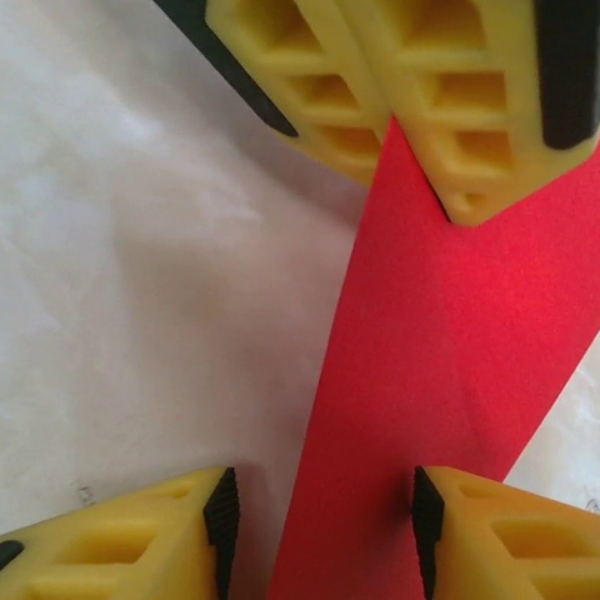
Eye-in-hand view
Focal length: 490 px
To line the gripper up with the red strip seen at (461,325), it needs to move 3.1 cm right.
On the wrist cam picture, the red strip seen at (461,325) is away from where the fingers aim, vertically, by 2.0 cm up.
